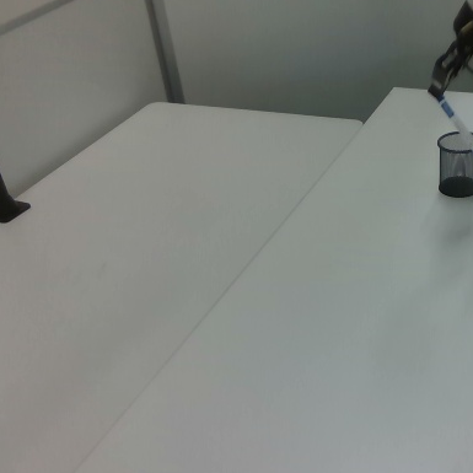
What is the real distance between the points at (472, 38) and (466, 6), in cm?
4.8
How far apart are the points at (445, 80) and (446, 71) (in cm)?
3.4
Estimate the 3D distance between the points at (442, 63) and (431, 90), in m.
0.093
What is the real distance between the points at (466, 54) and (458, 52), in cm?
2.2
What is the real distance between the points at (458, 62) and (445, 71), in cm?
3.5
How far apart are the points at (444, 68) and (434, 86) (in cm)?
8.1
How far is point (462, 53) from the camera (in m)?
1.197
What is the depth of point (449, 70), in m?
1.199
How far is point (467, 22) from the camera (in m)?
1.163
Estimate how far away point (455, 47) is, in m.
1.197
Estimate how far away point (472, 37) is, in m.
1.172
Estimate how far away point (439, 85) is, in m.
1.274
